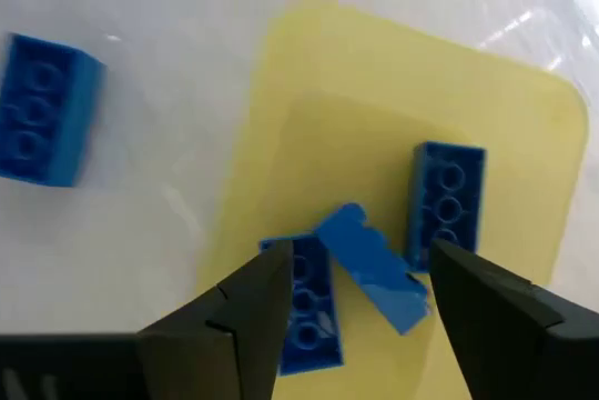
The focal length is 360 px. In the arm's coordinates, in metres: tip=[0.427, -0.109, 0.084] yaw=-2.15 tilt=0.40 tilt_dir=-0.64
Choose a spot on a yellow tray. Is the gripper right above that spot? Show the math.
Yellow tray: at (368, 88)
Spot straight below the gripper: (357, 243)
Error right in the picture ≈ 0.009 m
Error up in the picture ≈ 0.081 m
Picture right, in the arm's axes = (cos(yaw), sin(yaw)) = (cos(-2.15), sin(-2.15)) = (-0.547, -0.837)
Picture up, in the arm's axes = (-sin(yaw), cos(yaw)) = (0.837, -0.547)
Move = error right × picture right + error up × picture up = 0.009 × (-0.547, -0.837) + 0.081 × (0.837, -0.547) = (0.063, -0.052) m
New position = tip + move = (0.427, -0.109) + (0.063, -0.052) = (0.490, -0.161) m
Length of the move = √(0.063² + (-0.052)²) = 0.082 m
Lined up (within 0.02 m)? 0.082 ≥ 0.02, so no
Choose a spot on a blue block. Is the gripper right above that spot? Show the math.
Blue block: at (43, 107)
Spot straight below the gripper: (357, 243)
Error right in the picture ≈ -0.140 m
Error up in the picture ≈ 0.061 m
Picture right, in the arm's axes = (cos(yaw), sin(yaw)) = (cos(-2.15), sin(-2.15)) = (-0.547, -0.837)
Picture up, in the arm's axes = (-sin(yaw), cos(yaw)) = (0.837, -0.547)
Move = error right × picture right + error up × picture up = -0.140 × (-0.547, -0.837) + 0.061 × (0.837, -0.547) = (0.128, 0.084) m
New position = tip + move = (0.427, -0.109) + (0.128, 0.084) = (0.555, -0.025) m
Length of the move = √(0.128² + 0.084²) = 0.153 m
Lined up (within 0.02 m)? 0.153 ≥ 0.02, so no
